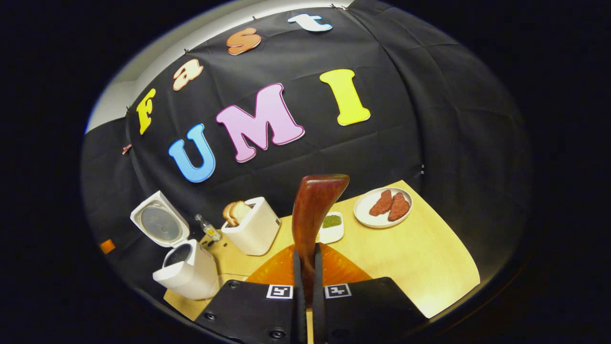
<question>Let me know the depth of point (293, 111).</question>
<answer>Approximately 60.8 cm.</answer>
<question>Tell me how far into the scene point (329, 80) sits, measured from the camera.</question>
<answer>Approximately 54.2 cm.</answer>
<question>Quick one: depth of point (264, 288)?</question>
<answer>Approximately 6.1 cm.</answer>
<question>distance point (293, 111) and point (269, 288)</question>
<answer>Approximately 67.2 cm.</answer>
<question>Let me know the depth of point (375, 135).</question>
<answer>Approximately 63.0 cm.</answer>
